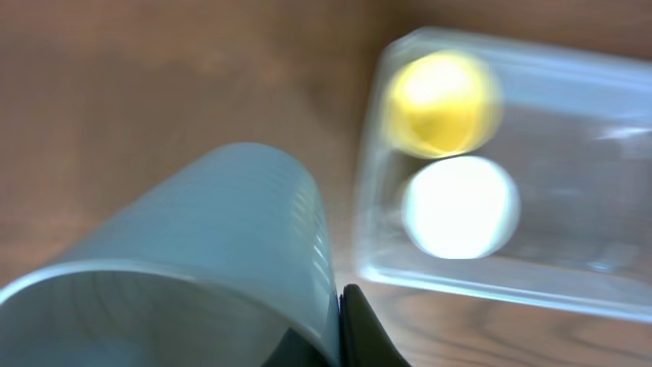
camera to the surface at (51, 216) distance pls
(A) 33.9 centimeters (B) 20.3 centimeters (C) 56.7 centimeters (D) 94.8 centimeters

A

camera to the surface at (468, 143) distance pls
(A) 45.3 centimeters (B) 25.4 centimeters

B

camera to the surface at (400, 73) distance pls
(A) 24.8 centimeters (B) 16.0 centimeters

A

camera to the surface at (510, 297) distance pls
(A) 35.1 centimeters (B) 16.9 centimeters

A

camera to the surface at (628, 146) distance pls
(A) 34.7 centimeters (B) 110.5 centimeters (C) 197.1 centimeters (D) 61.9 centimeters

A

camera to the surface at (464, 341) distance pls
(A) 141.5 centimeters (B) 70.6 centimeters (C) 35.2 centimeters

C

